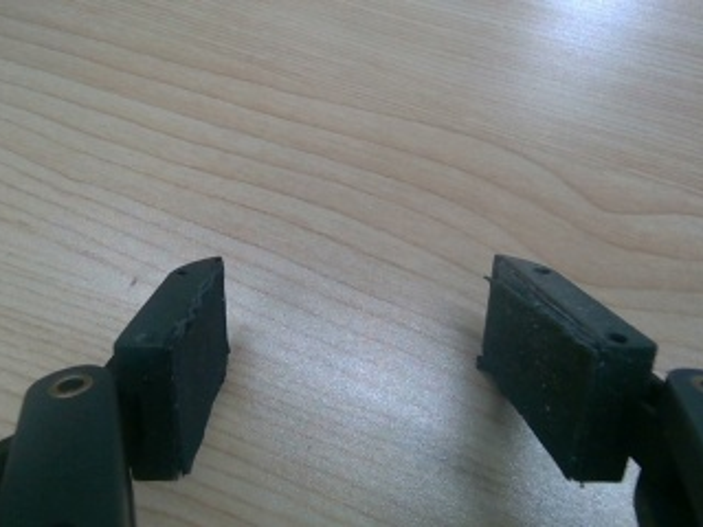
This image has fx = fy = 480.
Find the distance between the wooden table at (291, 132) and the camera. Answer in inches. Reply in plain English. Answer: Somewhere near 5.7 inches.
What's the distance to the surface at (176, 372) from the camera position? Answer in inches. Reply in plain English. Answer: Looks like 2.6 inches.
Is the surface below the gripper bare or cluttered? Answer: Bare, nothing on it
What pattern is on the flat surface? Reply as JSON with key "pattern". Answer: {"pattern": "wood grain"}
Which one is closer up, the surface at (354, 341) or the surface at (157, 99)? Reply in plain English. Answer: The nearer one is the surface at (354, 341).
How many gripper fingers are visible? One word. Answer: Two
